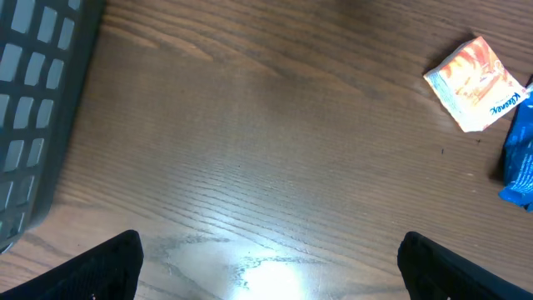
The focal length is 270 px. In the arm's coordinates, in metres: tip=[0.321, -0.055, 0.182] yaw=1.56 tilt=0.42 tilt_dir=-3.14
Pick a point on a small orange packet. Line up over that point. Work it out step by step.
Small orange packet: at (478, 91)
Going straight down, the gripper lands at: (269, 175)
Error right in the picture ≈ 0.195 m
Error up in the picture ≈ 0.085 m
Picture right, in the arm's axes = (cos(yaw), sin(yaw)) = (cos(1.56), sin(1.56)) = (0.011, 1.000)
Picture up, in the arm's axes = (-sin(yaw), cos(yaw)) = (-1.000, 0.011)
Move = error right × picture right + error up × picture up = 0.195 × (0.011, 1.000) + 0.085 × (-1.000, 0.011) = (-0.083, 0.196) m
New position = tip + move = (0.321, -0.055) + (-0.083, 0.196) = (0.238, 0.141) m
Length of the move = √((-0.083)² + 0.196²) = 0.213 m
Already lined up (within 0.02 m)? 0.213 ≥ 0.02, so no
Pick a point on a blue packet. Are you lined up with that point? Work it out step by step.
Blue packet: at (517, 192)
Going straight down, the gripper lands at: (269, 175)
Error right in the picture ≈ 0.255 m
Error up in the picture ≈ -0.014 m
Picture right, in the arm's axes = (cos(yaw), sin(yaw)) = (cos(1.56), sin(1.56)) = (0.011, 1.000)
Picture up, in the arm's axes = (-sin(yaw), cos(yaw)) = (-1.000, 0.011)
Move = error right × picture right + error up × picture up = 0.255 × (0.011, 1.000) + (-0.014) × (-1.000, 0.011) = (0.017, 0.255) m
New position = tip + move = (0.321, -0.055) + (0.017, 0.255) = (0.338, 0.200) m
Length of the move = √(0.017² + 0.255²) = 0.256 m
Lined up (within 0.02 m)? 0.256 ≥ 0.02, so no
